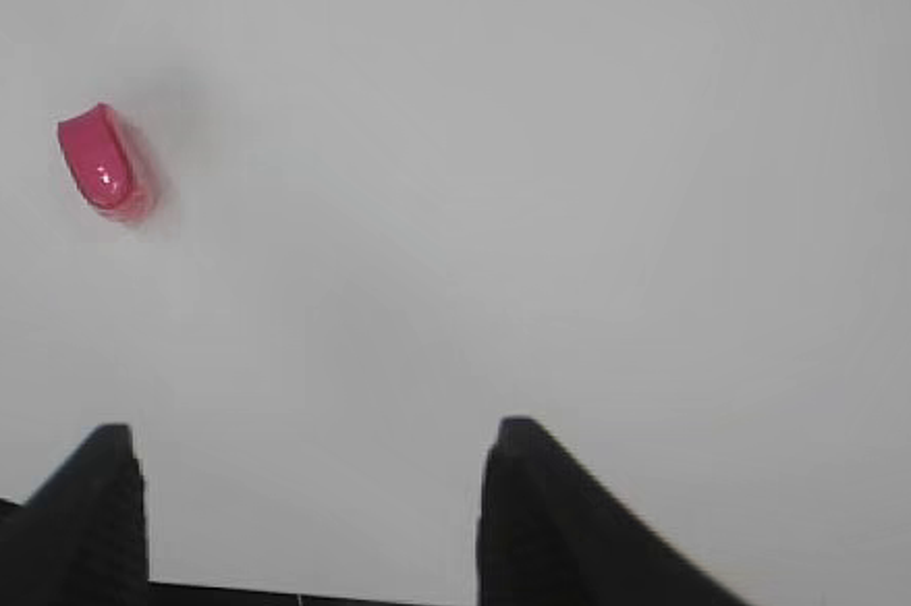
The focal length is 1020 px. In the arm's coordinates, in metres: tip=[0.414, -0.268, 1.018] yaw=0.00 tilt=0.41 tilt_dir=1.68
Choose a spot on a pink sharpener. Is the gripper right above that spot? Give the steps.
Pink sharpener: pixel (106, 160)
Where the gripper would land: (327, 297)
Gap right in the picture ≈ -0.071 m
Gap up in the picture ≈ 0.047 m
Picture right, in the arm's axes = (cos(yaw), sin(yaw)) = (cos(0.00), sin(0.00)) = (1.000, 0.000)
Picture up, in the arm's axes = (-sin(yaw), cos(yaw)) = (0.000, 1.000)
Move = gap right × picture right + gap up × picture up = -0.071 × (1.000, 0.000) + 0.047 × (0.000, 1.000) = (-0.071, 0.047) m
New position = tip + move = (0.414, -0.268) + (-0.071, 0.047) = (0.343, -0.221) m
Length of the move = √((-0.071)² + 0.047²) = 0.085 m
Lined up (within 0.02 m)? 0.085 ≥ 0.02, so no
